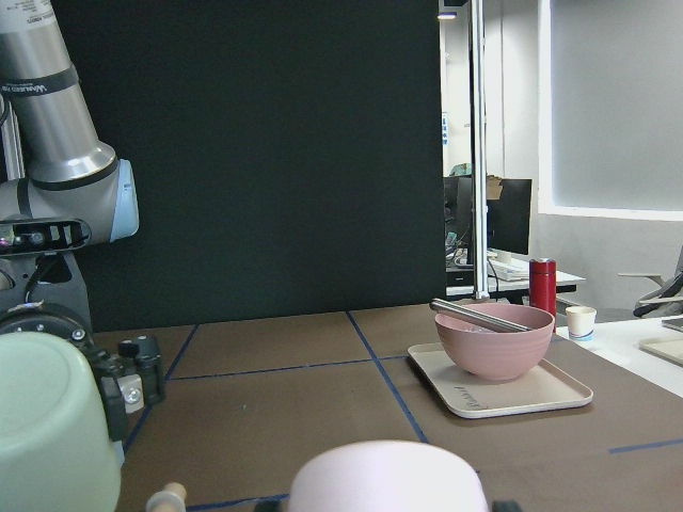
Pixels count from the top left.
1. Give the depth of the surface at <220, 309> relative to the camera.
1304 millimeters from the camera.
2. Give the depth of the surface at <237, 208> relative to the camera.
1288 millimeters from the camera.
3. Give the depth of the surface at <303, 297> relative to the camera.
1336 millimeters from the camera.
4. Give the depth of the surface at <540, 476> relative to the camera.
553 millimeters from the camera.
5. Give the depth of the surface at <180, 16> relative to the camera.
1214 millimeters from the camera.
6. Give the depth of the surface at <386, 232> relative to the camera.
1363 millimeters from the camera.
